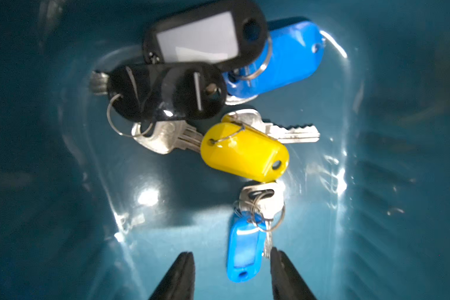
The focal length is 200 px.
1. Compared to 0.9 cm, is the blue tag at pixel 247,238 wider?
Yes
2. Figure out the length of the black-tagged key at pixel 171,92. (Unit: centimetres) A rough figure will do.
5 cm
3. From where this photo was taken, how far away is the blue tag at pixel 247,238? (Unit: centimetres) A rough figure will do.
11 cm
